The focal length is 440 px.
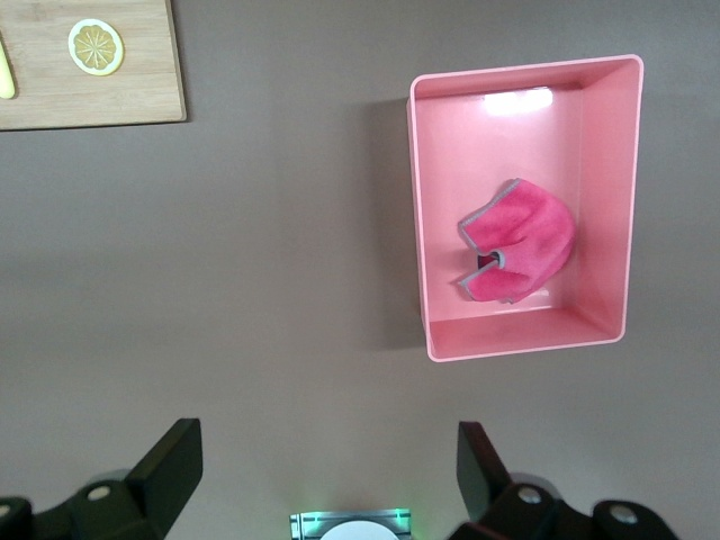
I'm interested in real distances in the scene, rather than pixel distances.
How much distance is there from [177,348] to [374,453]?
1.100 ft

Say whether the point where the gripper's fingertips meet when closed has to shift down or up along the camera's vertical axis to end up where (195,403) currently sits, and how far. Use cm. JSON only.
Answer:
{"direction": "down", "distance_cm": 13.4}

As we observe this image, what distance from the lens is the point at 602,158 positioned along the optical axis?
52.6 cm

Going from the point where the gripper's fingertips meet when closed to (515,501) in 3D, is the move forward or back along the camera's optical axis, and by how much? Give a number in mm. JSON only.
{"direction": "back", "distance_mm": 62}

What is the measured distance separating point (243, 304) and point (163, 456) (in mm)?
490

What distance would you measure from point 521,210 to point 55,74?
588mm

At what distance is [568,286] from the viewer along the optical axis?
613mm

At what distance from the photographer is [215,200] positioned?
56.1 cm

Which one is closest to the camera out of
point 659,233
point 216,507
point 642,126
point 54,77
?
point 54,77

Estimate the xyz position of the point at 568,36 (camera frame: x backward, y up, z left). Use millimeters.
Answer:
(-525, 287, -251)

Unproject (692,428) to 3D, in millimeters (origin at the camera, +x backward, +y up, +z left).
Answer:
(-683, -248, -522)

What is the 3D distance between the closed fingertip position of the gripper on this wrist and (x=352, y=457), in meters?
0.559

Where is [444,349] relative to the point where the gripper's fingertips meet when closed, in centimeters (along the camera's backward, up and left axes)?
(-37.9, -3.7, -11.3)

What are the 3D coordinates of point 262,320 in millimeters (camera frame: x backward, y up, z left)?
(-607, -67, 140)

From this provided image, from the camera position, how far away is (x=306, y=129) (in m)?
0.542

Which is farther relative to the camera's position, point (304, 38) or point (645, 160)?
point (645, 160)

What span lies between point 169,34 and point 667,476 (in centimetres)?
96.8

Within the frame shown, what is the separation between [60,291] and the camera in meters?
0.584

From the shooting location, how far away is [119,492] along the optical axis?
0.351 ft

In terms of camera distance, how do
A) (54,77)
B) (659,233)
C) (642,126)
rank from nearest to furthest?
(54,77) < (642,126) < (659,233)

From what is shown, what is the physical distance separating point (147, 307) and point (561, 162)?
1.932ft

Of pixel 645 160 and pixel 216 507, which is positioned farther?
pixel 216 507

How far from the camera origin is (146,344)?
1.999 feet

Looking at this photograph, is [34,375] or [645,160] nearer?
[645,160]

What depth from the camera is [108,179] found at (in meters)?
0.548

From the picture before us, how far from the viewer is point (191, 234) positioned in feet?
1.873

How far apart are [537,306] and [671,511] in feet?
1.499
